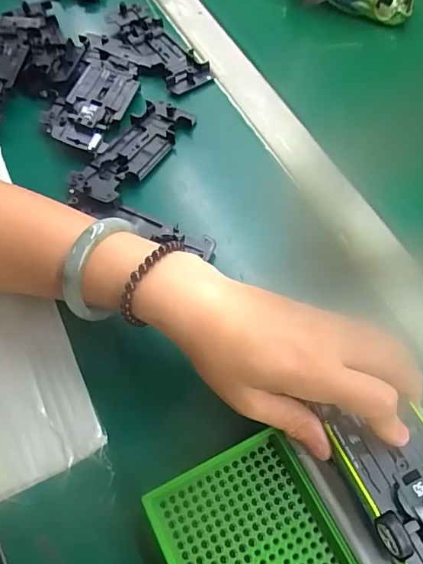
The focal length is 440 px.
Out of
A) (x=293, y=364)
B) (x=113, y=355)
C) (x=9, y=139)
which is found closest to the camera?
(x=293, y=364)

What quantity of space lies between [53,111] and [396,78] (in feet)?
1.435

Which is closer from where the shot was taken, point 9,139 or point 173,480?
point 173,480

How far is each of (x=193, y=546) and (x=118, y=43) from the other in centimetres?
43.8

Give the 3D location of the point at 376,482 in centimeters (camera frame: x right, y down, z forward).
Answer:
(8.7, 10.5, 21.7)

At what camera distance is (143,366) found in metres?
0.308

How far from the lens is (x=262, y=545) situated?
9.29 inches

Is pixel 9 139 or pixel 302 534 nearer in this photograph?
pixel 302 534

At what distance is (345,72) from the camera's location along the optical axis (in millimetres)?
588

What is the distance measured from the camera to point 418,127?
0.643 m

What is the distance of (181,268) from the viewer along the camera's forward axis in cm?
25.0

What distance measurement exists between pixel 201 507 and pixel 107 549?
62 mm

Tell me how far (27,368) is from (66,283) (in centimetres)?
8.2

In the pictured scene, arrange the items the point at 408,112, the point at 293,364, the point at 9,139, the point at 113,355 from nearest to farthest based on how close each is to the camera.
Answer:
the point at 293,364, the point at 113,355, the point at 9,139, the point at 408,112

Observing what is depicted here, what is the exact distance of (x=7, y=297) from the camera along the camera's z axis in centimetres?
31.9

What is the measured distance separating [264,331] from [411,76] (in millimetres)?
520

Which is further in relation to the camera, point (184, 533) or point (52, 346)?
point (52, 346)

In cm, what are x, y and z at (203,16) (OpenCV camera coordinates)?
(-0.7, -27.2, 48.9)

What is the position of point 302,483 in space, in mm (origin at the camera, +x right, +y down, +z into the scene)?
(55, 121, 250)

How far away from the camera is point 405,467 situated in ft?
0.716

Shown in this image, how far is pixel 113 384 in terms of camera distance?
0.992 ft

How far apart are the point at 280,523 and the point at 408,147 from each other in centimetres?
60.2

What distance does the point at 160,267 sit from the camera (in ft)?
0.815
